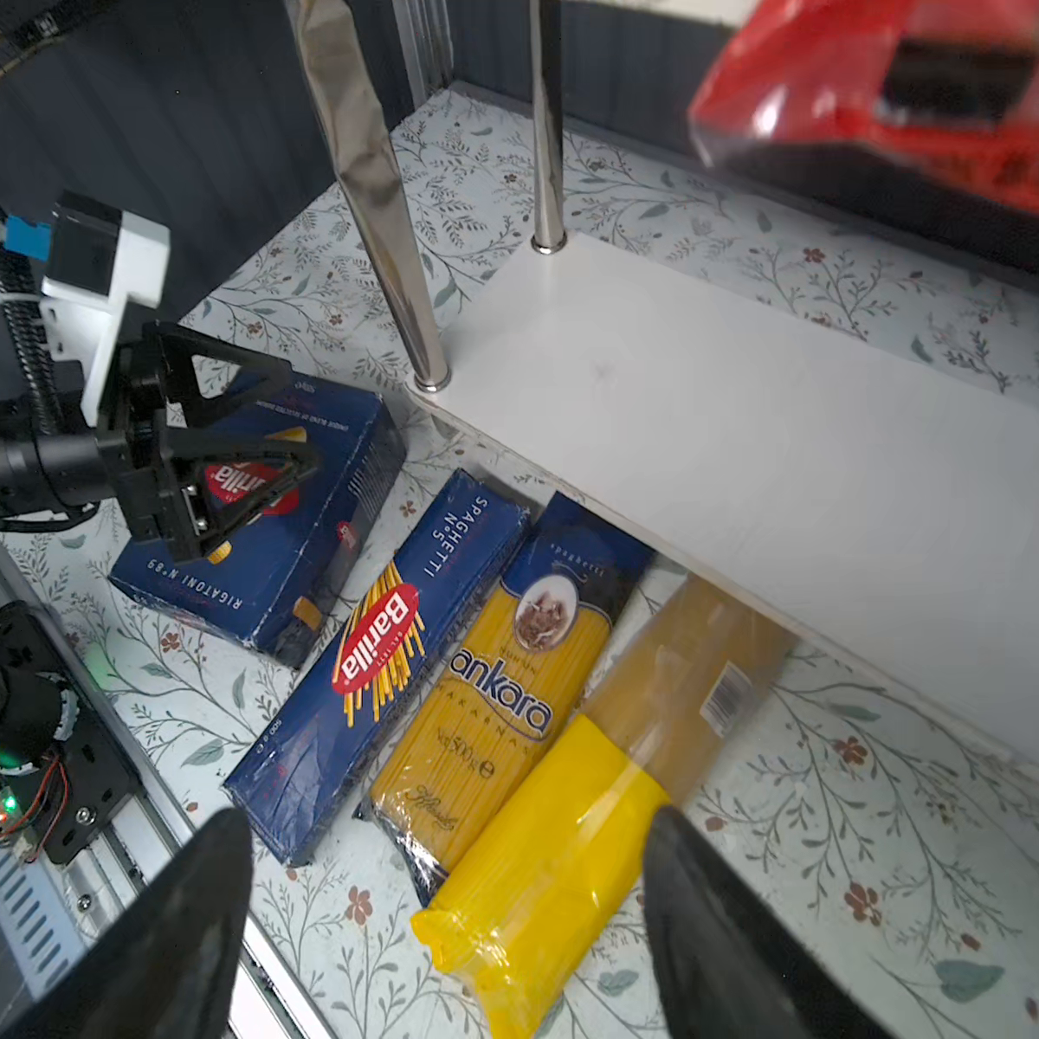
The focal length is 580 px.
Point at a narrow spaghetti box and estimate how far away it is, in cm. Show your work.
Position in the image: (297, 773)
Opposite edges: (333, 638), (413, 691)
Size in pixels = sqrt((413 - 333)**2 + (691 - 638)**2) = 96 px
Actual size ~ 6.4 cm
Distance = focal length * actual size / size in pixels = 580 * 6.4 / 96 = 38.7 cm
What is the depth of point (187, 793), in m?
0.415
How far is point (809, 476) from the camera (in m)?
0.365
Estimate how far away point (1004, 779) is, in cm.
33.3
